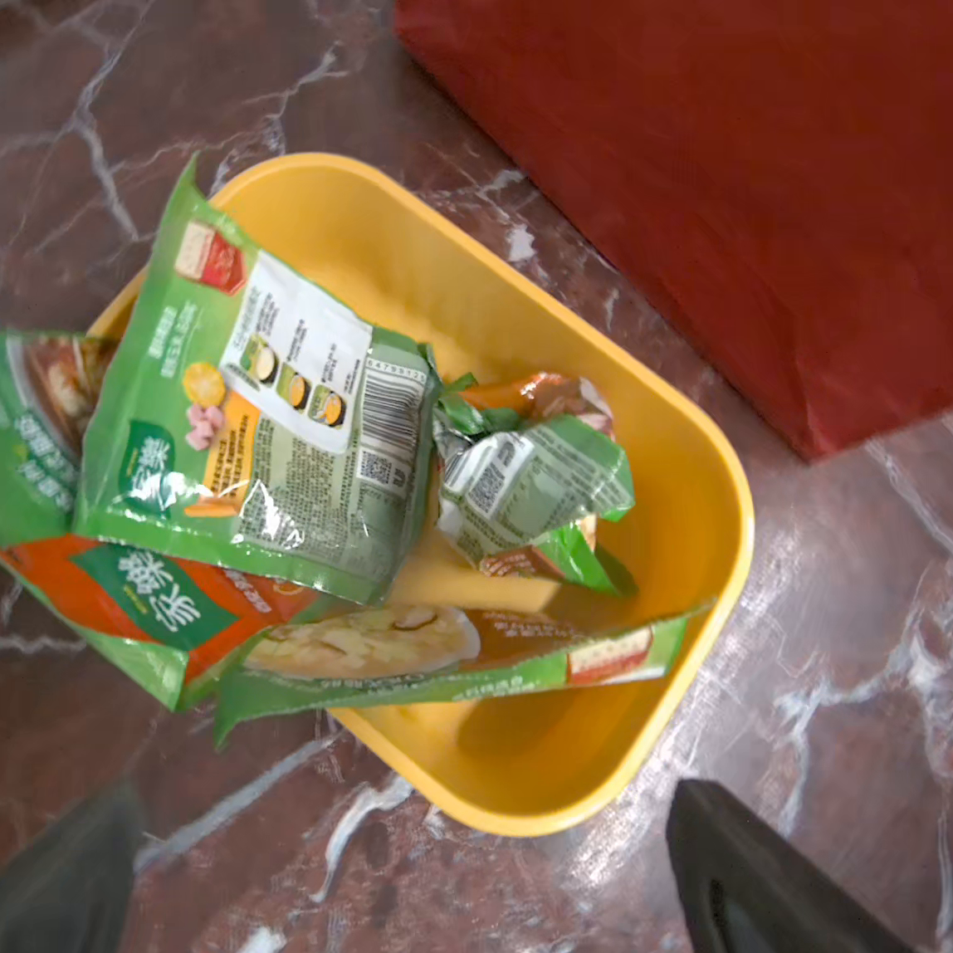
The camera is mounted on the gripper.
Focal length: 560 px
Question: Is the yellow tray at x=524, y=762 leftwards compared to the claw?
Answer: No

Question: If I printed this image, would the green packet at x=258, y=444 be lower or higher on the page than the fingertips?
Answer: Higher

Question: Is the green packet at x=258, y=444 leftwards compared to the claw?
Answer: Yes

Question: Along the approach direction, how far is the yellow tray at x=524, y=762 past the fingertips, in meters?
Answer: 0.093 meters

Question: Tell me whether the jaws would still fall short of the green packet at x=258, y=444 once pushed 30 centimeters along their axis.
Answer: No

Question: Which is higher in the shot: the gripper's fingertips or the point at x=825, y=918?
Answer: The gripper's fingertips

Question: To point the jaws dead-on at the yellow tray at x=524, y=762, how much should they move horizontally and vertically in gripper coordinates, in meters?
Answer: 0.049 meters right, then 0.103 meters down

